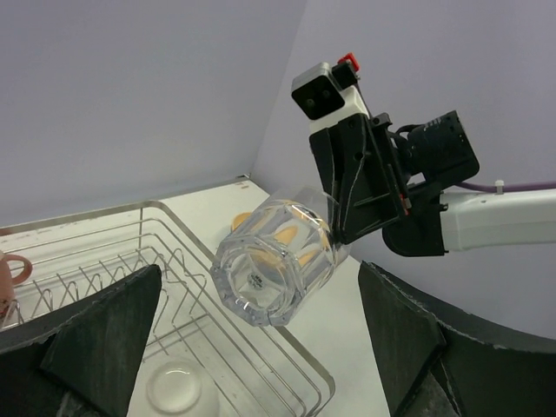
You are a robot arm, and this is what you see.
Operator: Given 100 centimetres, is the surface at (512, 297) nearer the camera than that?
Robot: yes
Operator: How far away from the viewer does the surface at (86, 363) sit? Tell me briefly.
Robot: The depth is 8.7 centimetres.
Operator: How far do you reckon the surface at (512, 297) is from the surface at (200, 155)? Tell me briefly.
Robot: Just about 76.2 centimetres.
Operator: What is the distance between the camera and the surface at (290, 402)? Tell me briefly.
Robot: Estimated at 47.0 centimetres.
